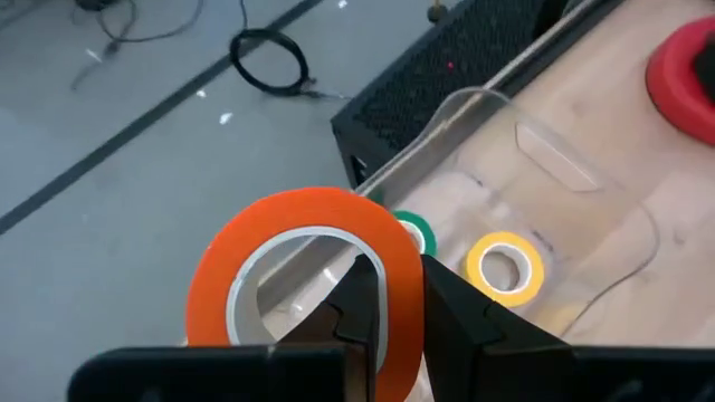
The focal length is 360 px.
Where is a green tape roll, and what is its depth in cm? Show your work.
Location: (426, 232)
Opposite edges: (405, 211), (435, 254)
Apparent span = sqrt((435 - 405)^2 + (254 - 211)^2) = 52 px
Physical span: about 4.6 cm
Depth = focal length * physical span / apparent span = 360 * 4.6 / 52 = 31.8 cm
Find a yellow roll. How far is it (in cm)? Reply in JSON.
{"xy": [507, 243], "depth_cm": 30.3}
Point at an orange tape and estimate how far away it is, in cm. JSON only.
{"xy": [308, 207], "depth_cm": 9.7}
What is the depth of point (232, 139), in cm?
141.0
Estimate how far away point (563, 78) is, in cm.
38.6
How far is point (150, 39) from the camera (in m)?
1.62
